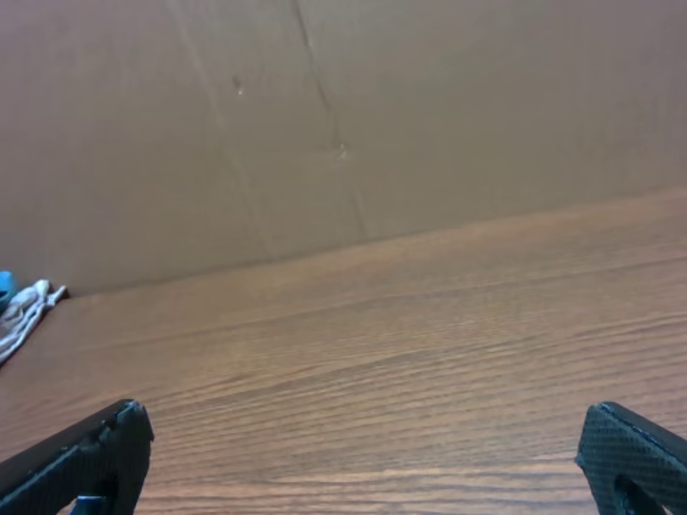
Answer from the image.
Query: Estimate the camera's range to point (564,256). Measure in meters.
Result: around 0.477 m
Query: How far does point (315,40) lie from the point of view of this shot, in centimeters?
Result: around 53.6 cm
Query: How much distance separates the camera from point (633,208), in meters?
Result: around 0.527 m
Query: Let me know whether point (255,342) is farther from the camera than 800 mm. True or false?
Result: false
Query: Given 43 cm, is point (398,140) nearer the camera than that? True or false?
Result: false
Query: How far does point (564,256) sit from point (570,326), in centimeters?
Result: around 12.4 cm
